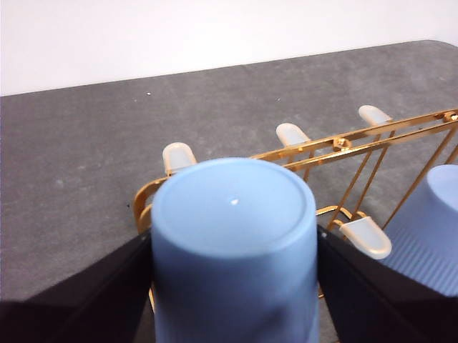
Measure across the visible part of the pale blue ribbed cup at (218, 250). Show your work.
True size ~ 5.1 cm
Endpoints: (152, 250), (316, 250)
Size in the image = 316 - 152 = 164 px
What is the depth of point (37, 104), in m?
0.502
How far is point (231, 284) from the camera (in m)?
0.088
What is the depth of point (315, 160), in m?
0.181
